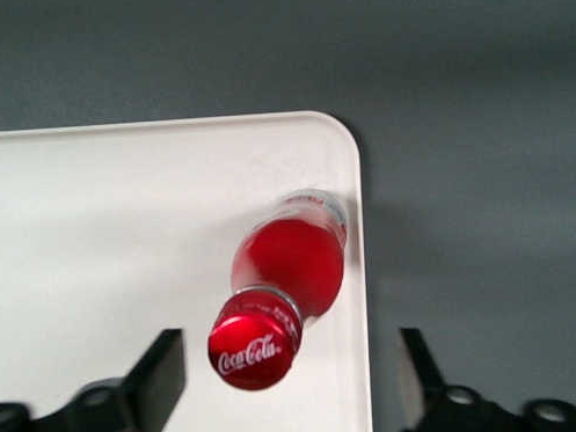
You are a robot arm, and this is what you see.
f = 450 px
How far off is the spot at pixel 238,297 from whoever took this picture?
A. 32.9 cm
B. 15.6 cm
B
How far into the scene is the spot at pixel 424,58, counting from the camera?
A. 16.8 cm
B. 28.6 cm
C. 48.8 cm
B
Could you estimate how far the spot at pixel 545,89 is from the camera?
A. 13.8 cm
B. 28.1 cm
B
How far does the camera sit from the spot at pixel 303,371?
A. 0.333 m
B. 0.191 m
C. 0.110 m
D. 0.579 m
A
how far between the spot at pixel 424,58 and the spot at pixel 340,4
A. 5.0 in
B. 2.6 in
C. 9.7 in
B
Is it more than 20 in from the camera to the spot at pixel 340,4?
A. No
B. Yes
A
